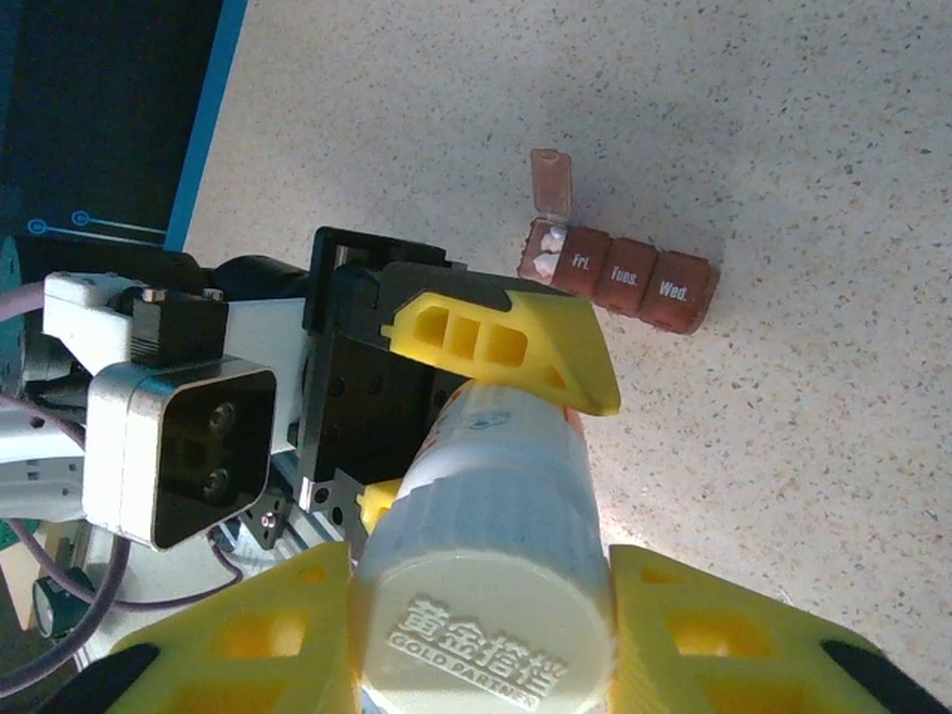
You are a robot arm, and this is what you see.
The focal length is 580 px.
As seen in the frame, should the end lid be carried up or down to reach the white cap at 485,610?
[A] down [B] up
Answer: A
The white cap at 485,610 is where the brown pill containers at 625,277 needs to go. Does it have to move closer to the camera or farther from the camera?
[A] farther [B] closer
Answer: B
Starting from the white cap at 485,610, which way in the image do you go to reach the brown pill containers at 625,277: up or down?
[A] up [B] down
Answer: A
